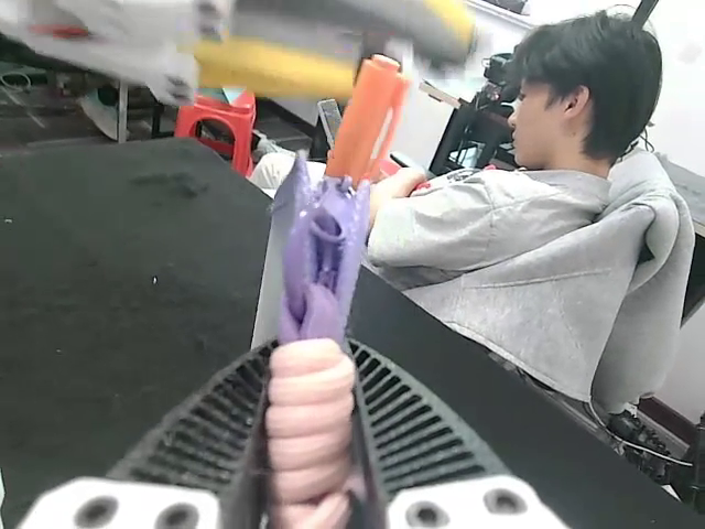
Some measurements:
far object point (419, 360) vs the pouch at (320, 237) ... Point (419, 360)
